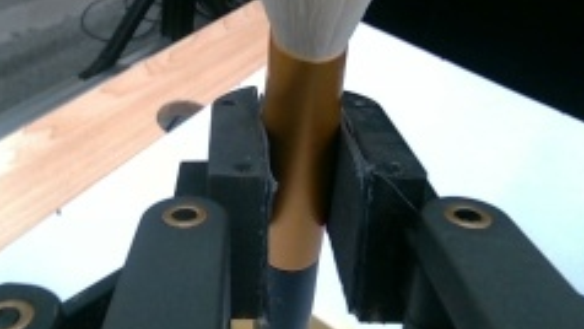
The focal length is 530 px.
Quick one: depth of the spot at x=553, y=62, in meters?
0.902 meters
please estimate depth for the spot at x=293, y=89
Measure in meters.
0.090 meters
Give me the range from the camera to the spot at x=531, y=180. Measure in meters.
0.458 meters
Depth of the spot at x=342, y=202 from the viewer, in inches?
3.7 inches
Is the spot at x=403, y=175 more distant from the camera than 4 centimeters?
yes
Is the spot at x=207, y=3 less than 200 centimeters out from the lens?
yes
